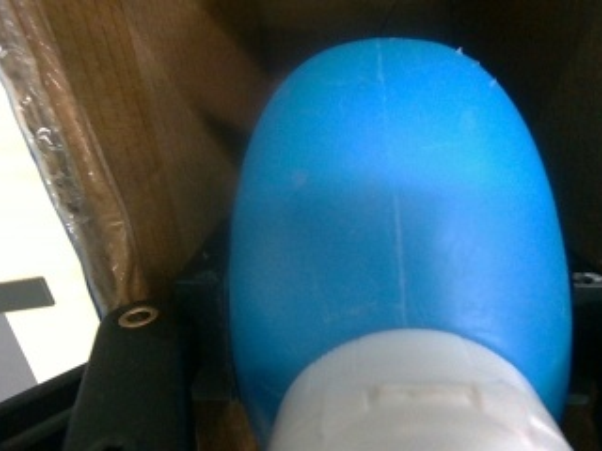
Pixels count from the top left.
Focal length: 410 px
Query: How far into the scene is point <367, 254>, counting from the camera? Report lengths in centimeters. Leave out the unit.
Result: 6.7
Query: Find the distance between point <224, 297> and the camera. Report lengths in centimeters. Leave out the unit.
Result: 8.0
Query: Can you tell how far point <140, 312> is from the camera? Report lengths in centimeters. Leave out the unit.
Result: 7.5
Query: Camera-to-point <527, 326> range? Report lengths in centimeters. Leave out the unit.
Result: 6.6
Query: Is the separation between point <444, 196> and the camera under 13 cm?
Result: Yes
